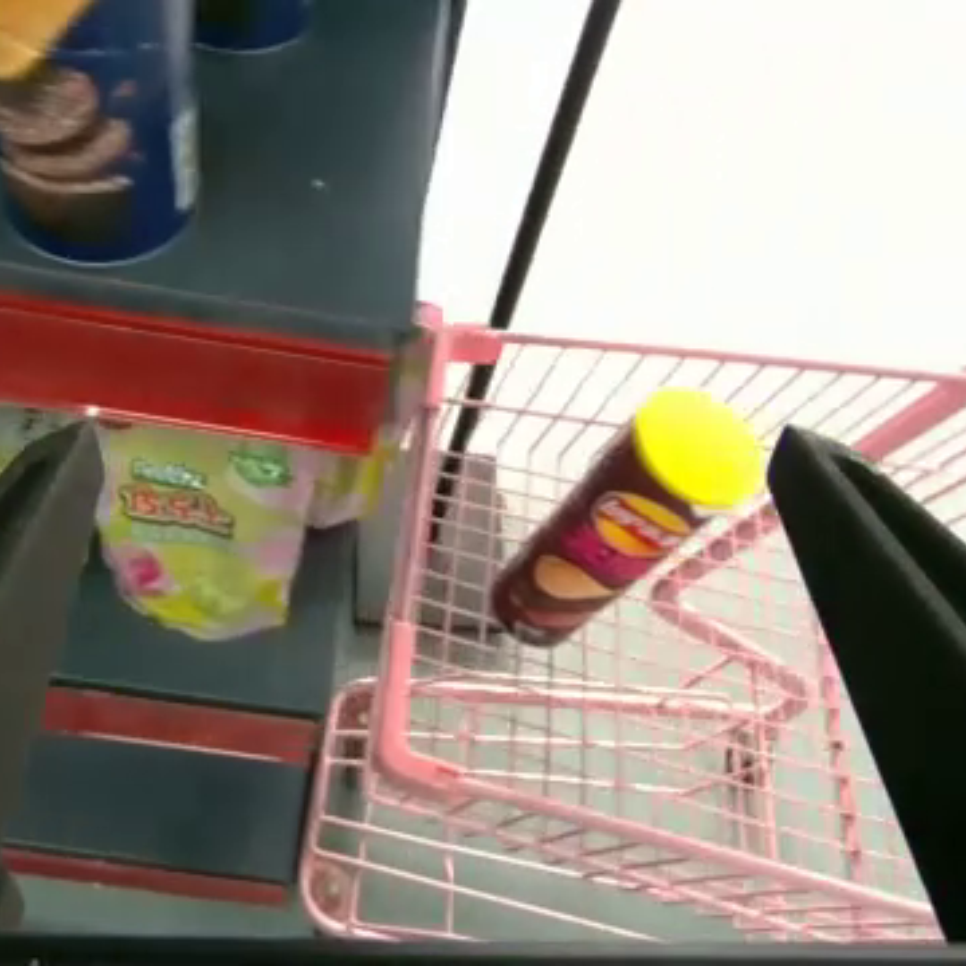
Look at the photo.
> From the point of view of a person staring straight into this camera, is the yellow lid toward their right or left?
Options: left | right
left
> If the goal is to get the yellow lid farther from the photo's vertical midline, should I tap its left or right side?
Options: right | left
left
